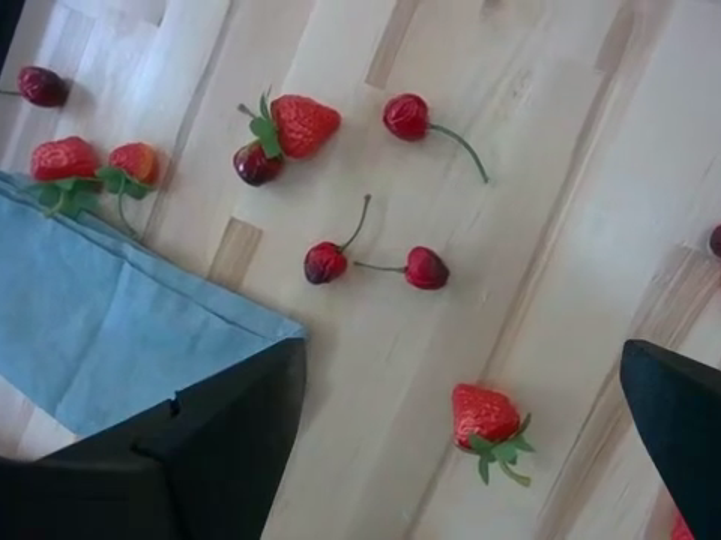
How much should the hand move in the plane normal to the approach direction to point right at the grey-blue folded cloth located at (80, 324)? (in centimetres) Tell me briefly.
Shift 21.3 centimetres left and 7.0 centimetres down.
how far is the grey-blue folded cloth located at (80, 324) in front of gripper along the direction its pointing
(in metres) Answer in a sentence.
In the pointing direction, the distance still to close between the jaws and the grey-blue folded cloth located at (80, 324) is 0.161 metres.
